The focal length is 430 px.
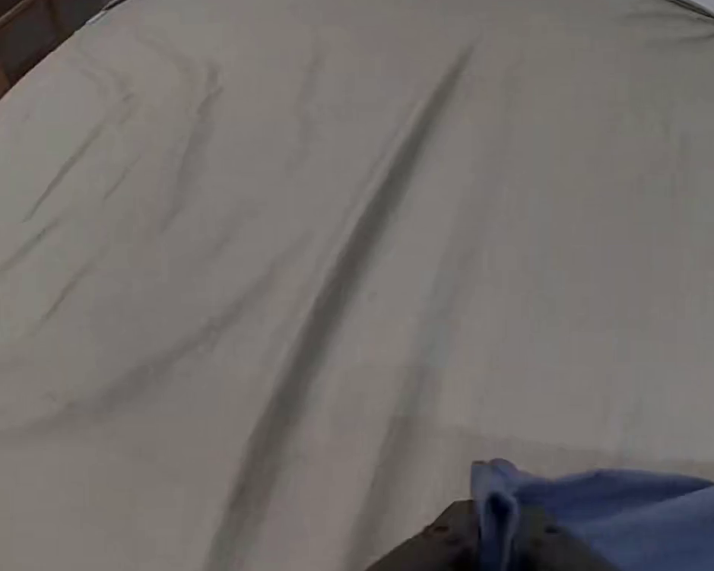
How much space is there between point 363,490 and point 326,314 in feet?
0.338

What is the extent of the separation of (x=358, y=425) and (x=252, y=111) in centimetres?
30.9

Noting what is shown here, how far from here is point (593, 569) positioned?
61 millimetres

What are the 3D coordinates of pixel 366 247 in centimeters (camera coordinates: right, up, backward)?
(0.5, 2.5, -28.3)

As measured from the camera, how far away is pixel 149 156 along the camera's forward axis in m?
0.372

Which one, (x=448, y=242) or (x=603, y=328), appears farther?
(x=448, y=242)

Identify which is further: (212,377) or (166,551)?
(212,377)

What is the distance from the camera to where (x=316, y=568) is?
0.586 feet

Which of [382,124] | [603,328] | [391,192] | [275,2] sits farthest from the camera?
[275,2]

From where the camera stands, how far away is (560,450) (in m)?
0.196

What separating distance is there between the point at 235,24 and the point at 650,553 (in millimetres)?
695

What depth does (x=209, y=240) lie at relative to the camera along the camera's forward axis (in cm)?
30.1

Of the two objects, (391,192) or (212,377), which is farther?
(391,192)

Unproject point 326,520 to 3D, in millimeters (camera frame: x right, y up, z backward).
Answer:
(-21, -111, -192)

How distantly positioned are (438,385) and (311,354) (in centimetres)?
7.3

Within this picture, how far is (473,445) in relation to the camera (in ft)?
0.670

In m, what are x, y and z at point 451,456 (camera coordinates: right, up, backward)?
(0.044, -0.086, -0.202)

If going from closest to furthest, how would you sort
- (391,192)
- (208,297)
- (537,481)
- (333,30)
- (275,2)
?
(537,481) → (208,297) → (391,192) → (333,30) → (275,2)

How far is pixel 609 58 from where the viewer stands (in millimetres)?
443

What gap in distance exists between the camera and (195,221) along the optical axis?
31.4 cm

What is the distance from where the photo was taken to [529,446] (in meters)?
0.199

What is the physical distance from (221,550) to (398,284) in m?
0.179

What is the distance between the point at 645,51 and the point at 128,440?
0.727 m
